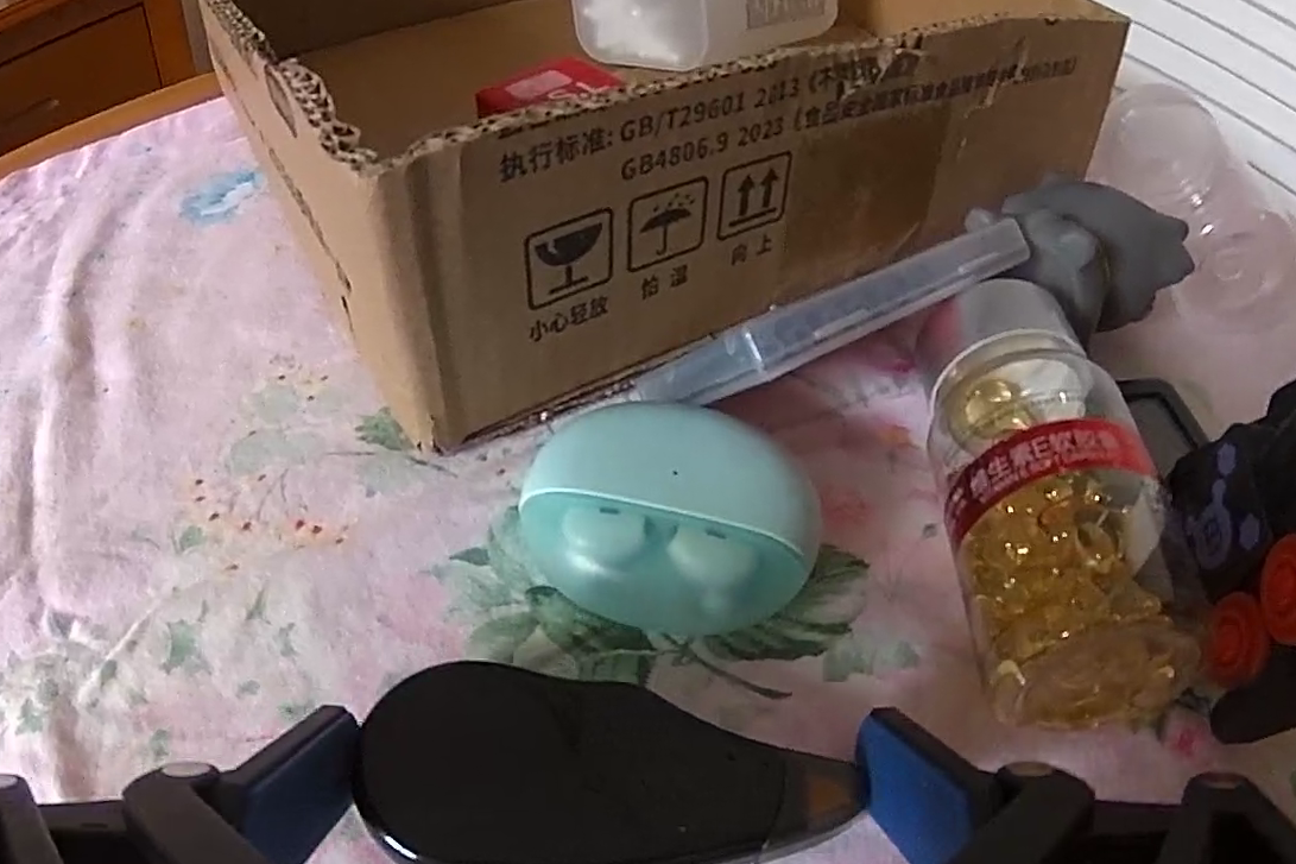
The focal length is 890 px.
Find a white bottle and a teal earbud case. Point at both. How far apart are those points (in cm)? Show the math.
White bottle: at (694, 5), depth ≈ 26.1 cm
Teal earbud case: at (670, 522), depth ≈ 16.4 cm
Difference across the image ≈ 17.2 cm
Depth difference = 26.1 − 16.4 = 9.7 cm
Distance = √(difference across the image² + depth difference²) = √(17.2² + 9.7²) = 19.7 cm
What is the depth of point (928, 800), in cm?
11.8
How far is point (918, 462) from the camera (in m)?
0.202
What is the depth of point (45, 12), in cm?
72.8
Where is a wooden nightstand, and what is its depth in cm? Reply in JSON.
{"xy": [17, 46], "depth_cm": 72.8}
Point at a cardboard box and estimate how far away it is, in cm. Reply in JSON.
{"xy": [741, 237], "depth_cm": 19.9}
